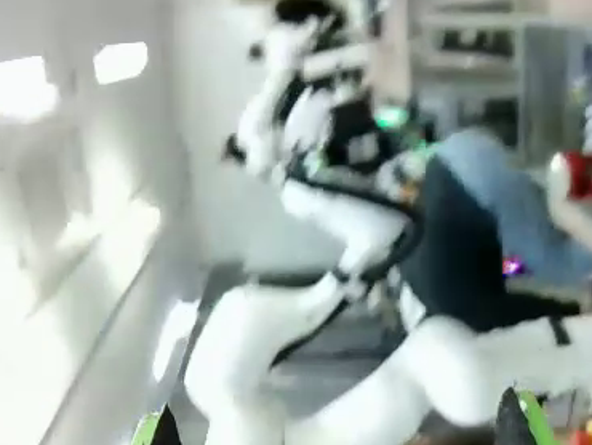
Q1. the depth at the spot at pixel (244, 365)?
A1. 80.0 centimetres

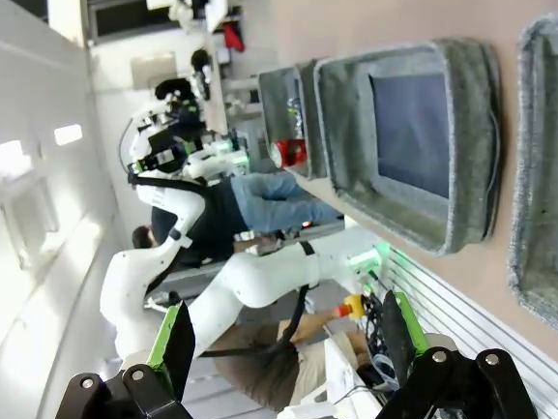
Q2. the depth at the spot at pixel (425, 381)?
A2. 8.7 centimetres

